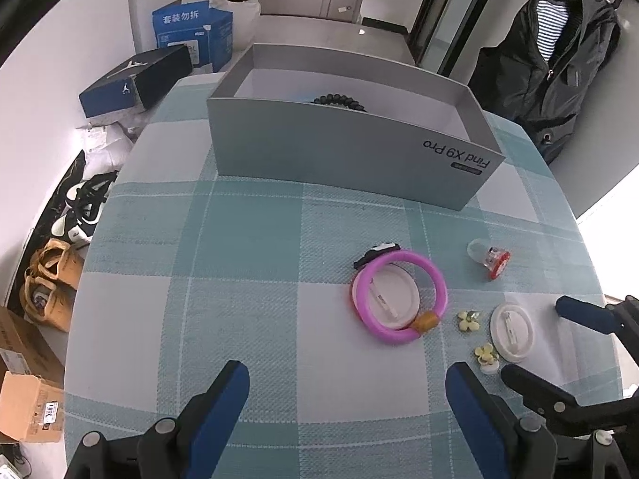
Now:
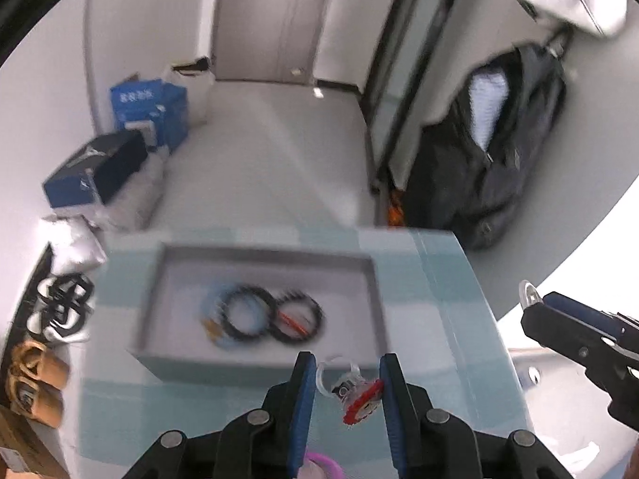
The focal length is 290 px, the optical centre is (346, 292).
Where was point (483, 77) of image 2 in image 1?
[546, 2]
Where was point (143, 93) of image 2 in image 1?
[188, 14]
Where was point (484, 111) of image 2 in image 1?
[548, 31]
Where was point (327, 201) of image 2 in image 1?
hidden
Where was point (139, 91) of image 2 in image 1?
[184, 12]
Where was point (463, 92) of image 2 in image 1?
[530, 8]
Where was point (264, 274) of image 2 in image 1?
[355, 90]
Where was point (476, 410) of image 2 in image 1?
[562, 270]
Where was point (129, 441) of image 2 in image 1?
[159, 241]
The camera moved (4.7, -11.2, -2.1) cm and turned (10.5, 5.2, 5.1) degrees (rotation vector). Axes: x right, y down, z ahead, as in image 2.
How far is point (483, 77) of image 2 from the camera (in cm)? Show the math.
Same point in image 1: (546, 2)
Lens distortion: too large to triangulate
Depth ≈ 29.0 cm
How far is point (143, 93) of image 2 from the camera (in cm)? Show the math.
Same point in image 1: (188, 14)
Lens distortion: too large to triangulate
Depth ≈ 72.0 cm
